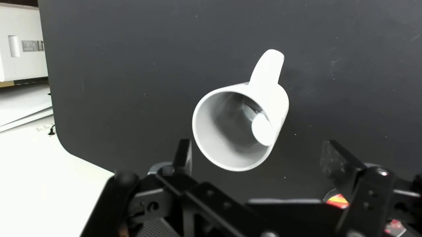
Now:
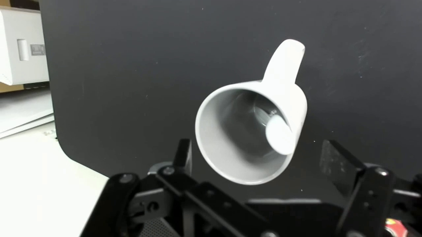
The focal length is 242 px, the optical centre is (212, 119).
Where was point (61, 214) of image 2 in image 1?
[58, 207]
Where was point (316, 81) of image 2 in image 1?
[296, 82]
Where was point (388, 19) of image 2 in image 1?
[355, 30]
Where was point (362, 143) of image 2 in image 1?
[335, 135]
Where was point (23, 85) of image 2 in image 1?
[14, 81]
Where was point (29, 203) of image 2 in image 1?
[26, 198]
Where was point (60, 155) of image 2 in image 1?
[54, 151]
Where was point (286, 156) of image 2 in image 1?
[268, 147]
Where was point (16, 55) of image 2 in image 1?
[7, 51]
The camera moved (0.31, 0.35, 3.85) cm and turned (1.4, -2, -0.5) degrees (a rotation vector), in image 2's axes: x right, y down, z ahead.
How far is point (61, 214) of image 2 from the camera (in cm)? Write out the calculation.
Same point in image 1: (58, 207)
Lens distortion: small
Corrected for the turn = (58, 207) rotated by (-1.4, 2, 0.5) degrees = (68, 210)
Disparity in x = 68 - 61 = 7 px, too small to triangulate
Depth ~ 99.7 cm
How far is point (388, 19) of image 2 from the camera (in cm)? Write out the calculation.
Same point in image 1: (355, 30)
Lens distortion: small
Corrected for the turn = (355, 30) rotated by (-1.4, 2, 0.5) degrees = (366, 36)
Disparity in x = 366 - 388 = -22 px
Pixels from centre = 366 - 212 = 154 px
Depth = (focal length * move right - pixels from centre * move ahead) / disparity = (242 * 0.31 - 154 * 3.85) / (-22) = (75.02 - 592.9) / (-22) = -517.88 / (-22) = 23.5 cm
